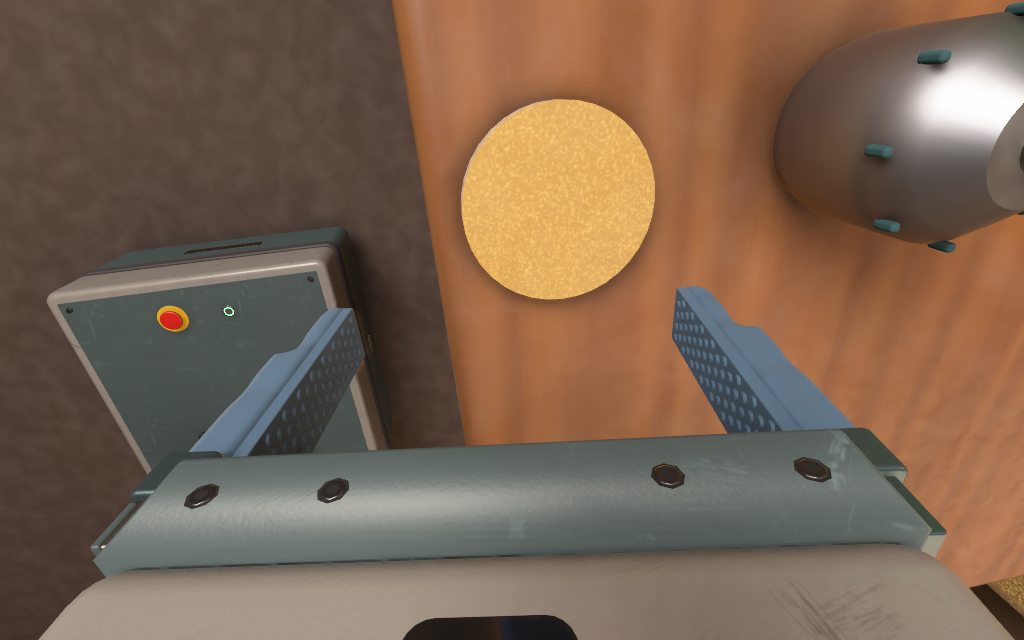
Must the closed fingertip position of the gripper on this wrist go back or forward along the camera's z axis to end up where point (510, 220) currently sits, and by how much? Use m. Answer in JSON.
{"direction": "forward", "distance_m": 0.097}

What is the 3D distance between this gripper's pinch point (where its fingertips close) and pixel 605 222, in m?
0.13

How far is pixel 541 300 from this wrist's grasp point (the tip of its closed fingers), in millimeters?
137

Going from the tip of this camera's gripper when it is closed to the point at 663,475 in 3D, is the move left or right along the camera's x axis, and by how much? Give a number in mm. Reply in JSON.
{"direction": "right", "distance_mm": 21}

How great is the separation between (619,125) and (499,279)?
107mm

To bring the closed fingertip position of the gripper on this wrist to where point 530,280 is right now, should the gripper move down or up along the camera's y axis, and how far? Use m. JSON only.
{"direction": "up", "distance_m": 0.025}

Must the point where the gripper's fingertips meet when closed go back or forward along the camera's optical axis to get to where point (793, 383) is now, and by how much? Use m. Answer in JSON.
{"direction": "back", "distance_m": 0.059}

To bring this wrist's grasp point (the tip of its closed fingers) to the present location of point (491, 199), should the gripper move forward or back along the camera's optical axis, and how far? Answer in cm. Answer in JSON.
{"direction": "forward", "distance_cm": 9.1}

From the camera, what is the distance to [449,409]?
4.147ft

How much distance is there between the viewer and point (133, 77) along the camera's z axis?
2.758 feet

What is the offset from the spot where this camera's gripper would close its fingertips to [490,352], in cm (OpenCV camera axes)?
(-1.5, 2.1, 14.6)

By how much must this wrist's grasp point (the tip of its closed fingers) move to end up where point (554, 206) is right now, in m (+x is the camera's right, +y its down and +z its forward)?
(0.023, -0.065, 0.098)

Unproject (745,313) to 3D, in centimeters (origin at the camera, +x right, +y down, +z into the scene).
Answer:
(16.6, -0.5, 32.9)

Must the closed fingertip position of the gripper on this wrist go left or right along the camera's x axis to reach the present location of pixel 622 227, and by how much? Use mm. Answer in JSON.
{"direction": "right", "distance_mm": 64}

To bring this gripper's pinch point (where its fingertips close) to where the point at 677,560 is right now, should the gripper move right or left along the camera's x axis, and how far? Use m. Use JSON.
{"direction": "right", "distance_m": 0.019}

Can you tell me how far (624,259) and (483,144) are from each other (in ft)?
0.35

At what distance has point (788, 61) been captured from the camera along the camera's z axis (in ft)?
0.85

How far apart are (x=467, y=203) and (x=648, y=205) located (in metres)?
0.10

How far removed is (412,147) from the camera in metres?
0.96

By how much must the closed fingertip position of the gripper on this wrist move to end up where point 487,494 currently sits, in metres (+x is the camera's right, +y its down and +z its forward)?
(-0.004, 0.025, -0.096)
